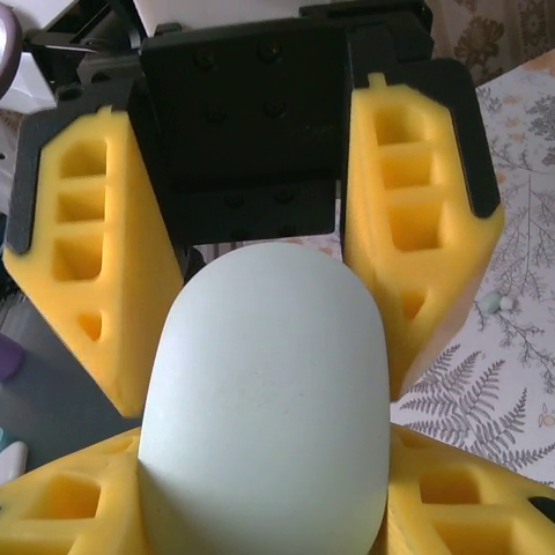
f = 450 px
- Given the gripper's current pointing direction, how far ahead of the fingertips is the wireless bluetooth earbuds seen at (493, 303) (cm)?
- Approx. 28.4 cm
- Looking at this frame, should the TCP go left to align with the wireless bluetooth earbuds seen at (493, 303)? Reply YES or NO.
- NO
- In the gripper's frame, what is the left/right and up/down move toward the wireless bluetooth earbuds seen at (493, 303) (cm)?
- Right 21.4 cm and down 12.0 cm
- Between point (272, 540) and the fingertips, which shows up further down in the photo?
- Point (272, 540)
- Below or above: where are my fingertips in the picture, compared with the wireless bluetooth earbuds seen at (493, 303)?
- Below
